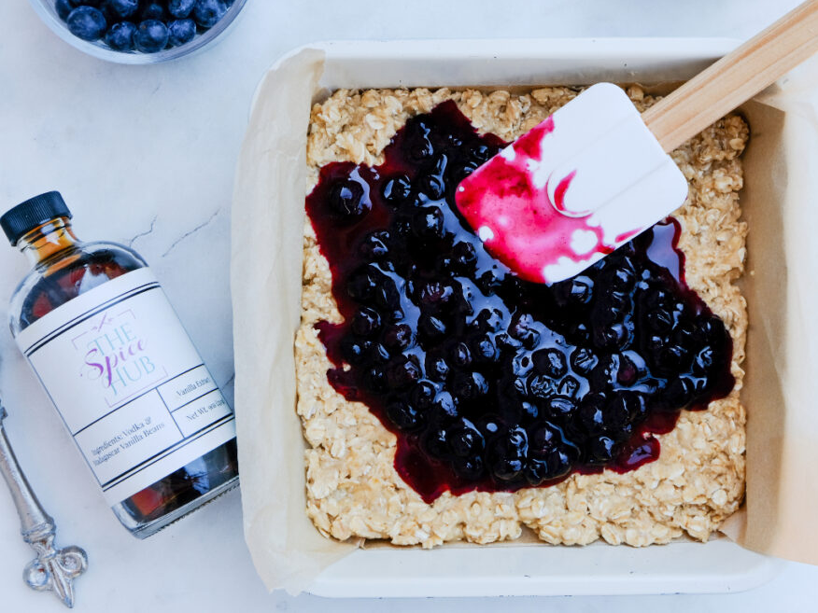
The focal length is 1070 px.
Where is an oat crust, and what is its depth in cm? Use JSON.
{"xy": [579, 498], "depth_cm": 44.6}
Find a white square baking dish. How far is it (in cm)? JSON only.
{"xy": [280, 321], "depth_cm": 43.8}
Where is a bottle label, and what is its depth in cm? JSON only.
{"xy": [127, 383], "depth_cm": 41.8}
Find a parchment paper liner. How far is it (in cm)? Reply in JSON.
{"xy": [771, 285], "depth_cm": 44.0}
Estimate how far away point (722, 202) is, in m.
0.45
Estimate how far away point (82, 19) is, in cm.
43.9
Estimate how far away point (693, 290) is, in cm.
45.0
